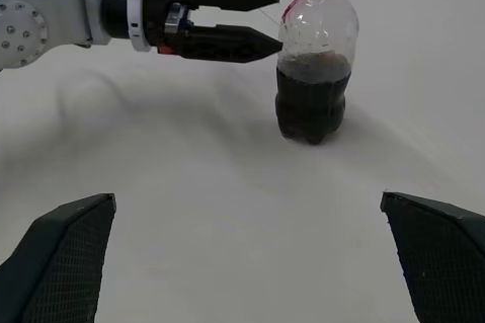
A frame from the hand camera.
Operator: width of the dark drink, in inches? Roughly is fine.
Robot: About 2 in
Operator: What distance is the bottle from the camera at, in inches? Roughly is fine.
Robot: About 12 in
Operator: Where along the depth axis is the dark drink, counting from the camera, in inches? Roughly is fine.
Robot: About 12 in
